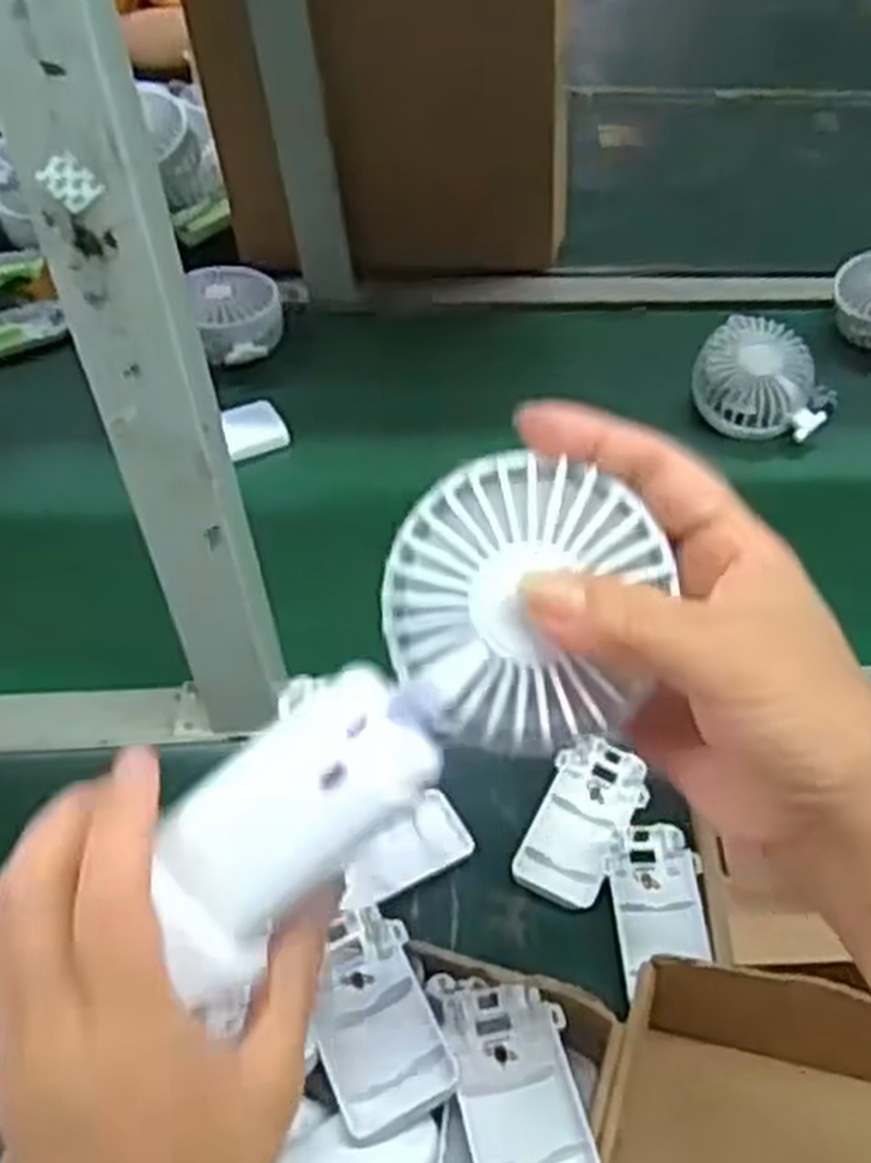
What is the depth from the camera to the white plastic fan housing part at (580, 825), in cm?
57.8
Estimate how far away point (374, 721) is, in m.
0.290
